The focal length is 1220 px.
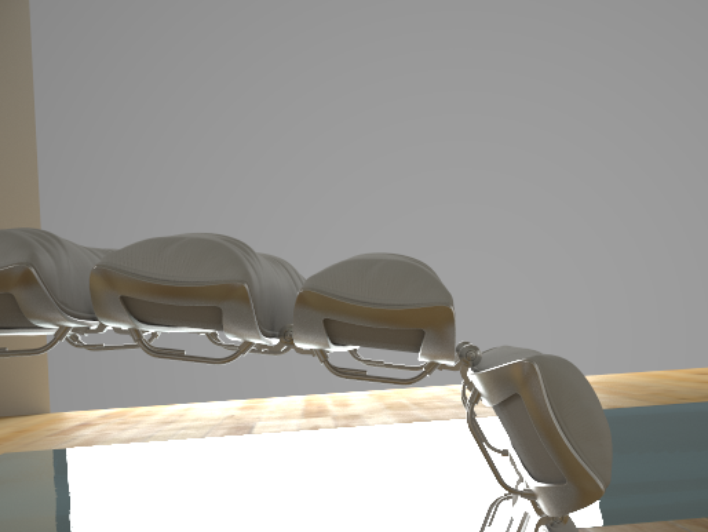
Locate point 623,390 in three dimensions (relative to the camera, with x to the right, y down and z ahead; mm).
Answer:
(1194, 554, 5332)

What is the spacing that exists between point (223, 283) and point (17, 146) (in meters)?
6.25

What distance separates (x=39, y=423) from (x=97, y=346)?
15.3 ft

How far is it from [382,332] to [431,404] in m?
4.36

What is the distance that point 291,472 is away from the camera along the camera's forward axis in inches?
118

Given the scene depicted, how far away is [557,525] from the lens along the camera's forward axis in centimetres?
105

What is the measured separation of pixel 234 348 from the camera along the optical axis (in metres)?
1.38

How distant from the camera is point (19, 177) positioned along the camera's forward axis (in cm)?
690

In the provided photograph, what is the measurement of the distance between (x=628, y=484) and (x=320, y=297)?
1553mm

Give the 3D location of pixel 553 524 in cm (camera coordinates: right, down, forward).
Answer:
(17, 23, 105)

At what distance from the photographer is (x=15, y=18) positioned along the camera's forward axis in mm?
6953

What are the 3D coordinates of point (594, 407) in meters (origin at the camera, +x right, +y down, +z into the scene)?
(0.19, 0.11, 0.95)

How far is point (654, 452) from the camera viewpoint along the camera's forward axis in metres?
2.84

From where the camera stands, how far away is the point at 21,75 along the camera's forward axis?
6.93 metres

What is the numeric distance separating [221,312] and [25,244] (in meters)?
0.16

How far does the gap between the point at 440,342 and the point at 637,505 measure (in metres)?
1.24

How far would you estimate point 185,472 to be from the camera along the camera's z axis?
10.4 feet

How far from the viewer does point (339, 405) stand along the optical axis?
566cm
